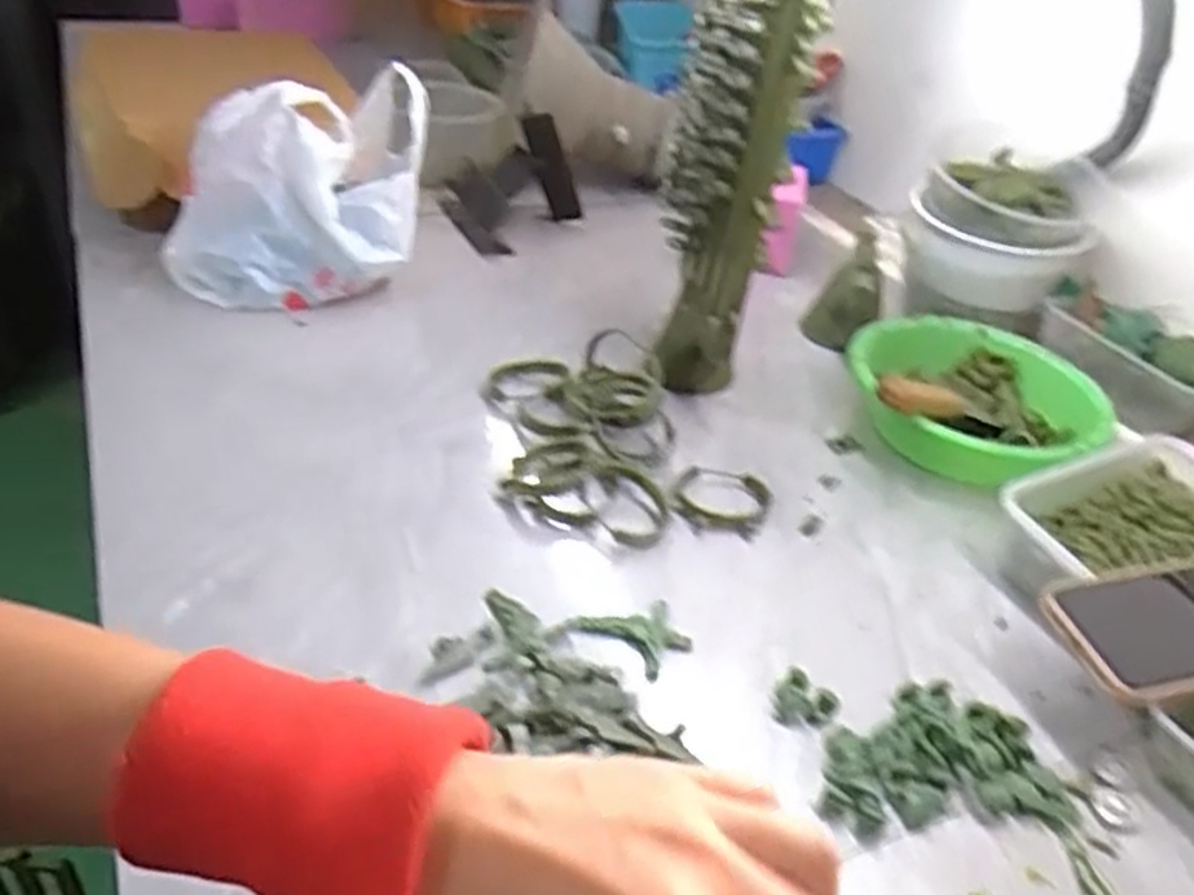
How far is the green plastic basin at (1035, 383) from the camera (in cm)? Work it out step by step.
Edges: (846, 352), (1112, 440)
Real span ≈ 22.8 cm
Span in the image = √((1112 − 846)² + (440 − 352)²) = 280 px
Focal length ≈ 940 px
Depth = focal length × real span ÷ span in the image = 940 × 22.8 ÷ 280 = 76.5 cm
